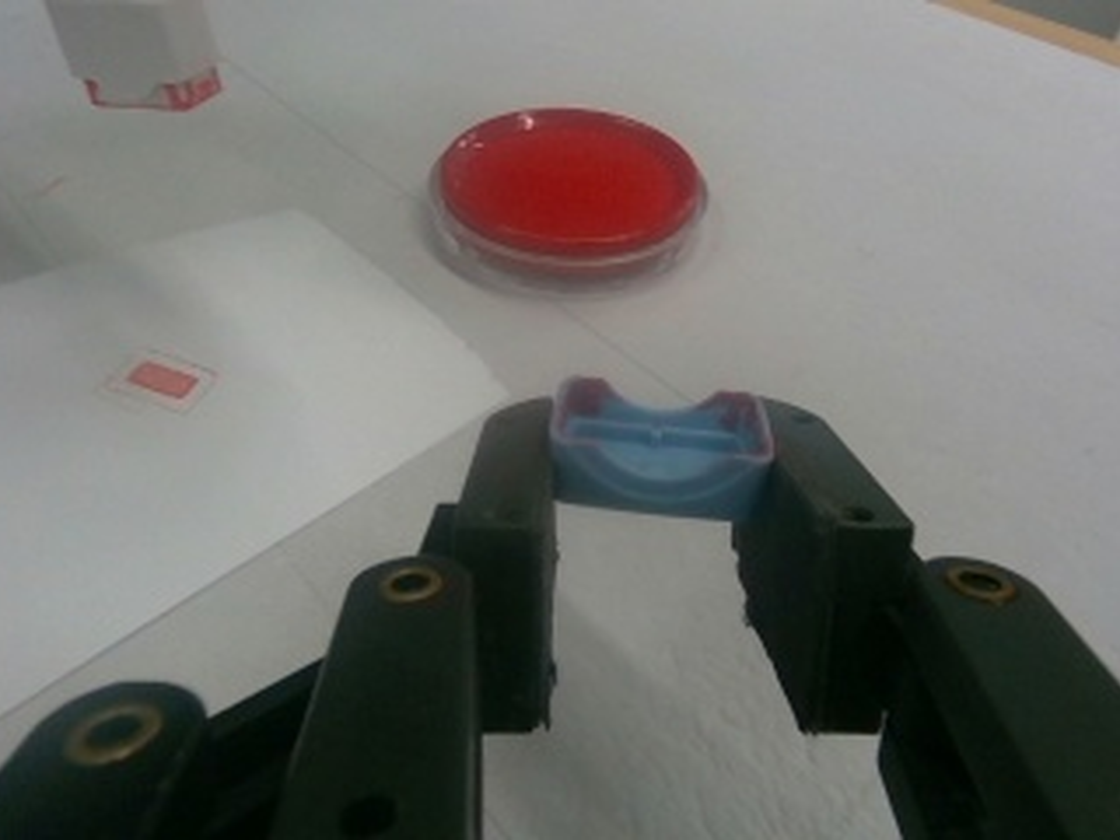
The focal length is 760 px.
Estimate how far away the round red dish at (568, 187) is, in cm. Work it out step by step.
Physical size ≈ 7.4 cm
Edges: (435, 194), (701, 194)
Size in pixels = 701 - 435 = 266 px
Depth = focal length * physical size / size in pixels = 760 * 7.4 / 266 = 21.1 cm
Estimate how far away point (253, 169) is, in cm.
23.9
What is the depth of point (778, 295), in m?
0.209
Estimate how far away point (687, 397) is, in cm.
18.1
